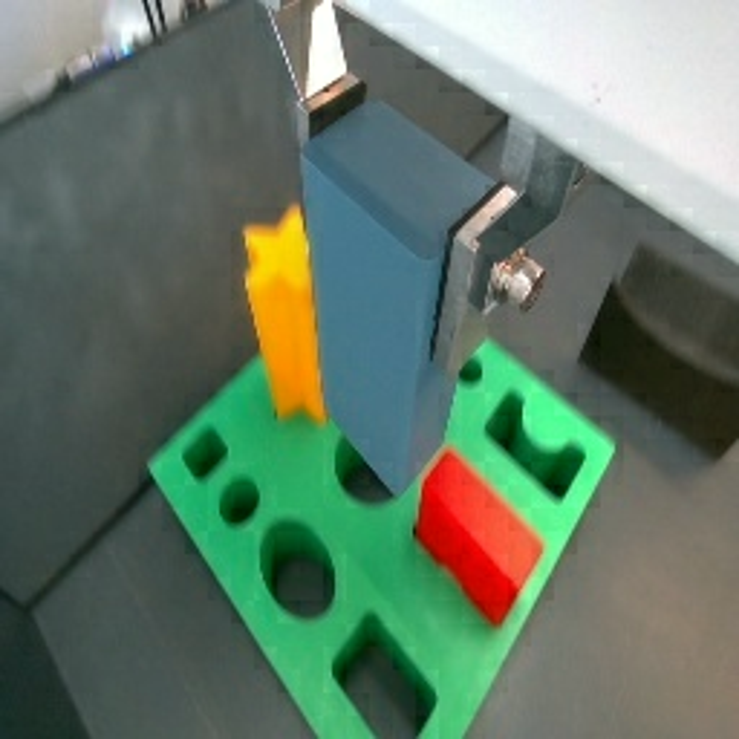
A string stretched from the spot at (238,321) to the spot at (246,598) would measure 0.190 meters.
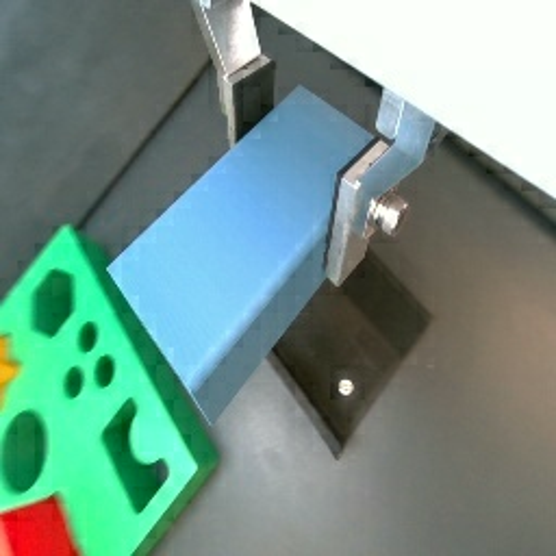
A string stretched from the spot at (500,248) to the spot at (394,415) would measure 0.143 meters.
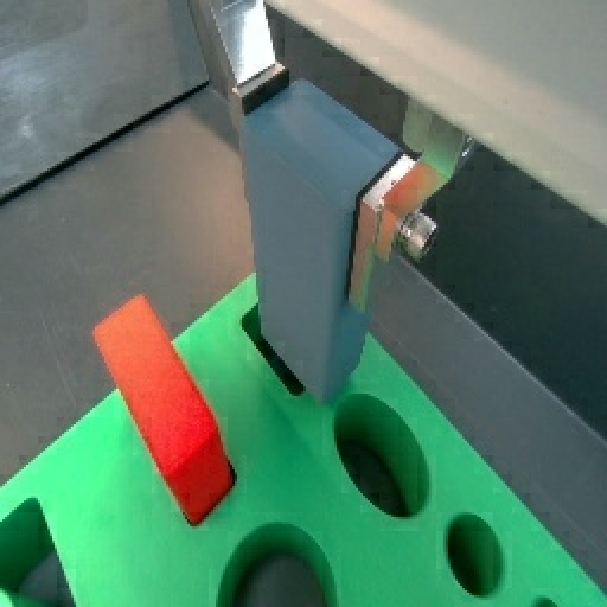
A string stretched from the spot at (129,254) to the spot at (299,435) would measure 0.203 meters.
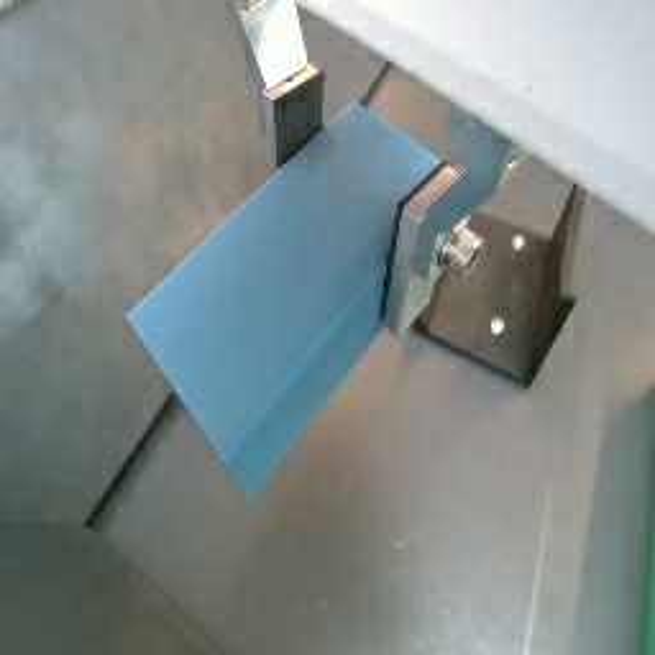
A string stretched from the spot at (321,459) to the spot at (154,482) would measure 0.111 meters.
